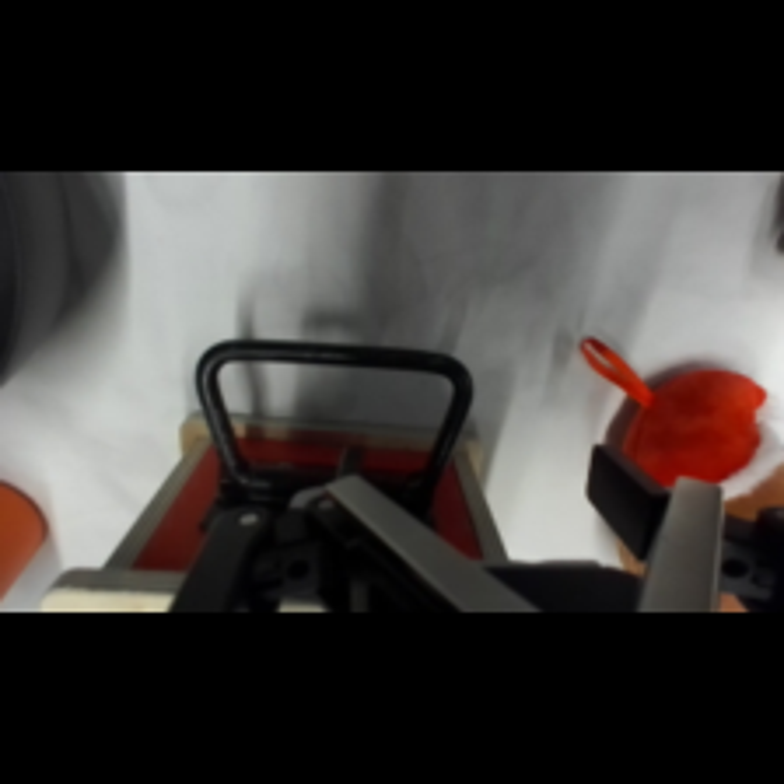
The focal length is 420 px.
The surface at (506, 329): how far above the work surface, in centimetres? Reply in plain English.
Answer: It's 0 cm up.
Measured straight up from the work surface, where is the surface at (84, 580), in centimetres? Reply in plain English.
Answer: Its height is 10 cm.
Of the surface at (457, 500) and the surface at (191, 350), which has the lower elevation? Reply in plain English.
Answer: It's the surface at (191, 350).
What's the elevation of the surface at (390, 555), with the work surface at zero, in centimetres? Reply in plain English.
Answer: Its height is 14 cm.
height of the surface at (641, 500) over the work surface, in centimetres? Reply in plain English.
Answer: Its height is 11 cm.
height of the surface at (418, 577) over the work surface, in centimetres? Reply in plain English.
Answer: Its height is 14 cm.
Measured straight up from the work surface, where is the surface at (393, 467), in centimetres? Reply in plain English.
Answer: Its height is 2 cm.
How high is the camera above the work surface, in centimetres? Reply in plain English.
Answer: It's 20 cm up.
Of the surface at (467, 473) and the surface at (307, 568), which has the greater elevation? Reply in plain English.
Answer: The surface at (307, 568) is higher.
